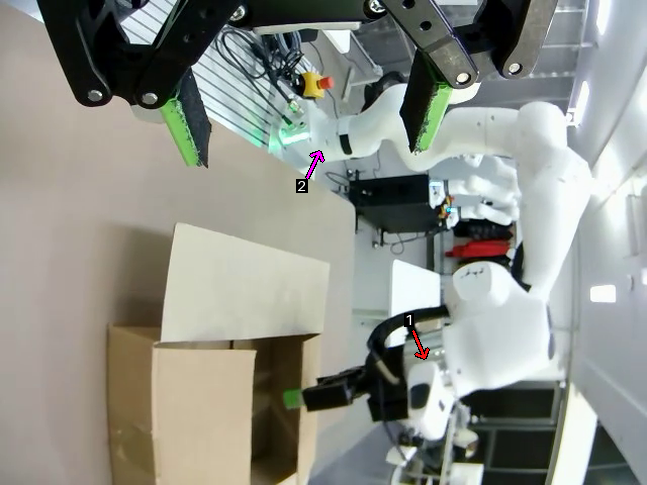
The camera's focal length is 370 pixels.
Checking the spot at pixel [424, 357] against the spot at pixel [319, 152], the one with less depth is the spot at pixel [424, 357].
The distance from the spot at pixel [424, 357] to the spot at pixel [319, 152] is 63.5 cm.
